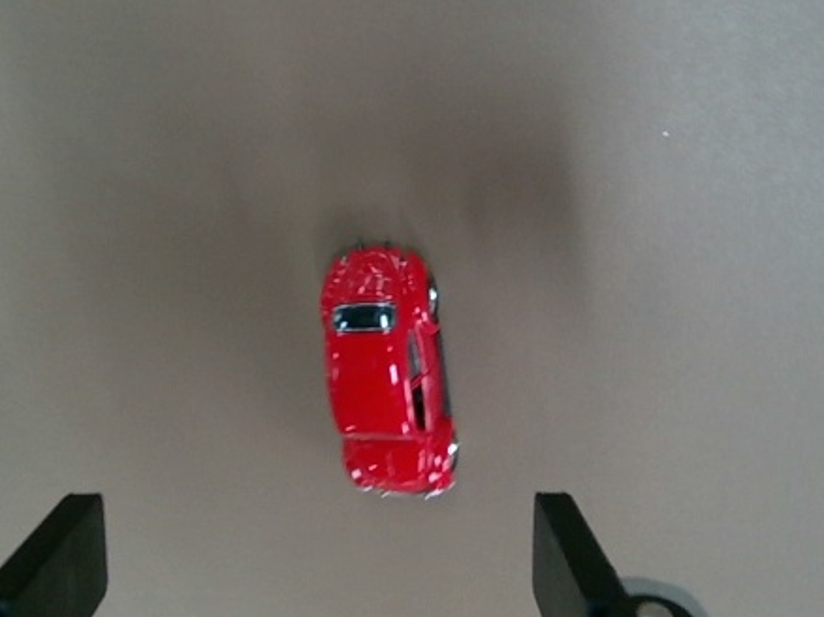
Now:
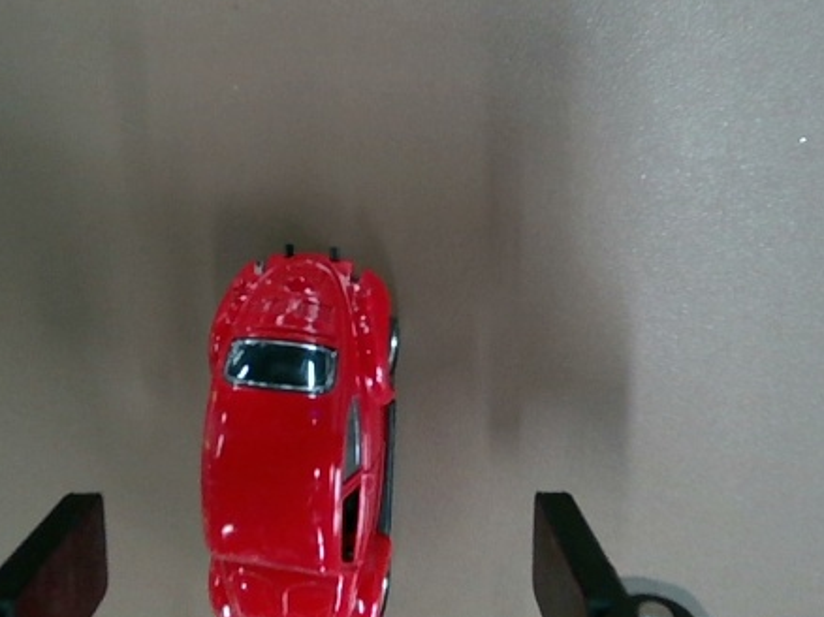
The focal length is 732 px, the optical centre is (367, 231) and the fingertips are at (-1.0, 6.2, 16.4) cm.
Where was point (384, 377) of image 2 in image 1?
[429, 316]
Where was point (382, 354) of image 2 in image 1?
[425, 303]
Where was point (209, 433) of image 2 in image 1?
[328, 367]
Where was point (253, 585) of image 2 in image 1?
[369, 453]
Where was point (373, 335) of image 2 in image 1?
[417, 292]
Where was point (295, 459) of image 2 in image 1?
[380, 375]
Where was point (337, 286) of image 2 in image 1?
[392, 266]
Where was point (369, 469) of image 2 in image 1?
[427, 374]
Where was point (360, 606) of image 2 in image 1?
[436, 461]
